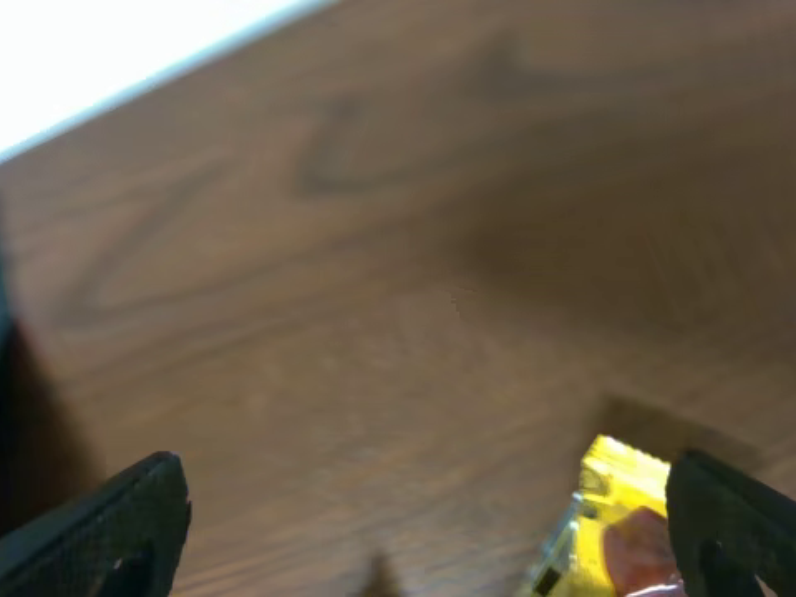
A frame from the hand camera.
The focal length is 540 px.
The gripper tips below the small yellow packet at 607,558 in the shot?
No.

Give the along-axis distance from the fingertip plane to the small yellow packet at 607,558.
40 mm ahead.

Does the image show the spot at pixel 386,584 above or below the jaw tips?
In the image, the spot at pixel 386,584 is below the jaw tips.

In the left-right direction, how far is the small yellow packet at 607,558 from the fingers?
Close to 55 mm right.

